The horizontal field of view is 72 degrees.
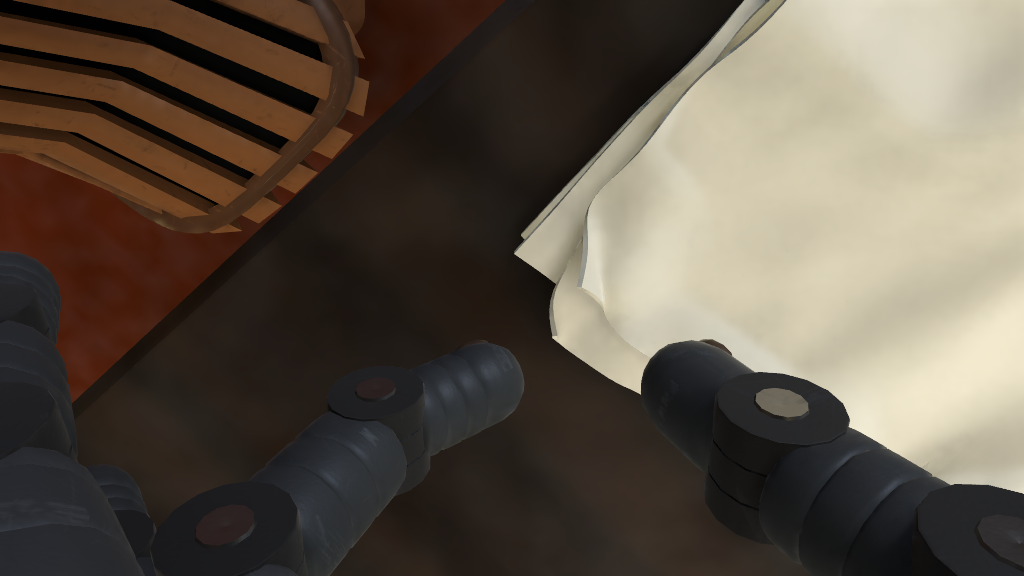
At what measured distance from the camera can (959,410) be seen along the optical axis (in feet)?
0.551

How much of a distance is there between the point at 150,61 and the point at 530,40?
0.578 meters

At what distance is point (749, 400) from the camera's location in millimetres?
109

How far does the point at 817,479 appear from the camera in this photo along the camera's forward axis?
9.5 cm

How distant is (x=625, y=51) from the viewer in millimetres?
145

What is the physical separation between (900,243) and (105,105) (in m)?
0.686

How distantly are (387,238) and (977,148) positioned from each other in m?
0.125

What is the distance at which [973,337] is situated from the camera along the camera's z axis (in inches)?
6.10

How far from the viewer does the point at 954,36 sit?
0.130 meters

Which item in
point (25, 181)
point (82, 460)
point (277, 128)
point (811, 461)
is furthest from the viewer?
point (25, 181)

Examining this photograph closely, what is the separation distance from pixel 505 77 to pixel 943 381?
0.121 m

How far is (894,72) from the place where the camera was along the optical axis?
0.428 ft

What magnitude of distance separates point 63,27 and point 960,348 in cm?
61.3

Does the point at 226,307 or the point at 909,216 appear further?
the point at 226,307

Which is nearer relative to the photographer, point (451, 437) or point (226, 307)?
point (451, 437)

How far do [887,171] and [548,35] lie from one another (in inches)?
2.94

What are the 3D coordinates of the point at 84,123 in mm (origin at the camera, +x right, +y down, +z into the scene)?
(-385, -148, 631)

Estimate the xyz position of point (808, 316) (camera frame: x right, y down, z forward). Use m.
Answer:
(0.068, 0.007, 0.162)

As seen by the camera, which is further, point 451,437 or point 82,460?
point 82,460

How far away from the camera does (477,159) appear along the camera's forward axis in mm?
158

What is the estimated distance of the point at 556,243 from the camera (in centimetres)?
16.1

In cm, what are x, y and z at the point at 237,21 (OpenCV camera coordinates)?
(-25.0, -24.3, 63.8)

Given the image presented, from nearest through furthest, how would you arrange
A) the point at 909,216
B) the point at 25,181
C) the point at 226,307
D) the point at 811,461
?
the point at 811,461
the point at 909,216
the point at 226,307
the point at 25,181
